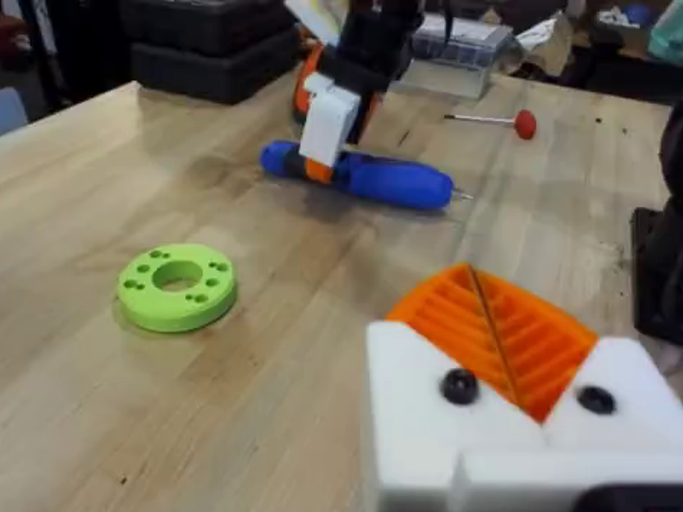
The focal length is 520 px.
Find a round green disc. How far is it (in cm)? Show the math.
Pixel: (176, 288)
Edge pixels: (117, 288), (235, 288)
Span in the image = 235 − 117 = 118 px
True span ≈ 8.7 cm
Distance = focal length × true span / span in the image = 520 × 8.7 / 118 = 38.3 cm
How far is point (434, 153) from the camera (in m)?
0.652
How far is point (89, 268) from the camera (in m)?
0.437
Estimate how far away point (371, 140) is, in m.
0.671
